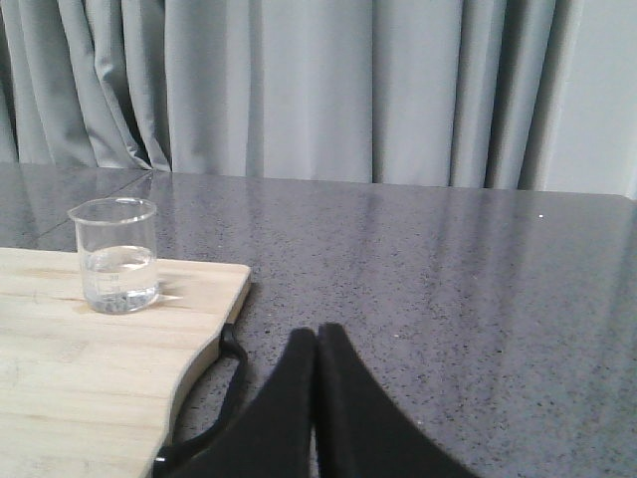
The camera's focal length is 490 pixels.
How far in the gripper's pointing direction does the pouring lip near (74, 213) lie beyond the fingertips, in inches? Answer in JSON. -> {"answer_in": 7.2}
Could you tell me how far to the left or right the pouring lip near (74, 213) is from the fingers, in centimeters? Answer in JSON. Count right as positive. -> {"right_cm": -14.7}
